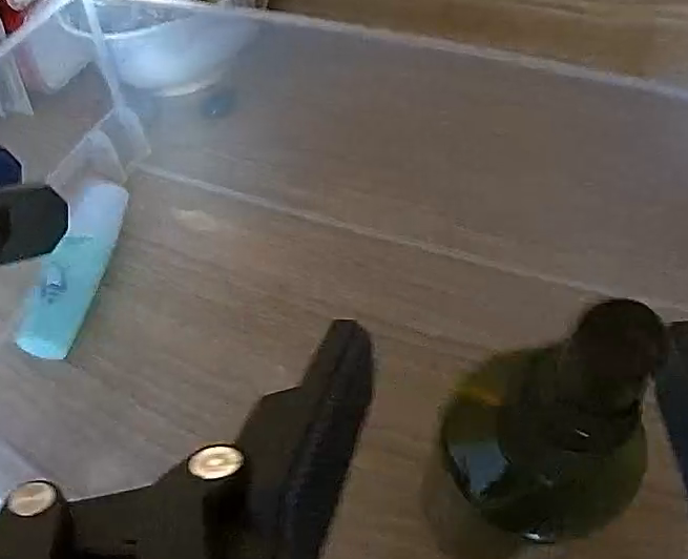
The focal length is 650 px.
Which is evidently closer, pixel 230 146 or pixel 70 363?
pixel 70 363

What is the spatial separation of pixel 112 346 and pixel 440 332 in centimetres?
11.0

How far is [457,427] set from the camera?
12.0cm

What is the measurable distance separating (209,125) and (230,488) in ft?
0.61

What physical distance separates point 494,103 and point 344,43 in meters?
0.05

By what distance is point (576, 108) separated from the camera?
16.4cm

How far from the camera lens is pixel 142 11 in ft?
0.70

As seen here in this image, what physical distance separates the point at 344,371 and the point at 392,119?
11.2 cm

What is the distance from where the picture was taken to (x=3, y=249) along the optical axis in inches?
5.71

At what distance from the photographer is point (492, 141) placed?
18.5cm

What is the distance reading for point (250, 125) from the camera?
0.752ft

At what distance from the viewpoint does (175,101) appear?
242mm

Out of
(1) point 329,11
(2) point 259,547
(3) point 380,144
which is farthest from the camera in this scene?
(1) point 329,11

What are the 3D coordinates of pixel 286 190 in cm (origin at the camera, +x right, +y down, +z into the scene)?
(-2.2, -3.2, 24.1)

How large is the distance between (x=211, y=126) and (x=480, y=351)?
0.429 ft

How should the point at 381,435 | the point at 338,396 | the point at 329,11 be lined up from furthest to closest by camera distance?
1. the point at 329,11
2. the point at 381,435
3. the point at 338,396

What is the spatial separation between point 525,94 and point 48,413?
0.595ft

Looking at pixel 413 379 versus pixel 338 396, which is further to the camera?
pixel 413 379

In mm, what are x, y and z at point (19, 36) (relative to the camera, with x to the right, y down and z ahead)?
(-121, -78, 200)

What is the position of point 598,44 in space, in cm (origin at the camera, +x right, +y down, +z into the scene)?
(11.2, -10.5, 26.2)

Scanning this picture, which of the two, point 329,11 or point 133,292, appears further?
point 329,11

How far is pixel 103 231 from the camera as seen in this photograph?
0.733ft

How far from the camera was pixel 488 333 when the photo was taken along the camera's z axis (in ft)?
0.65
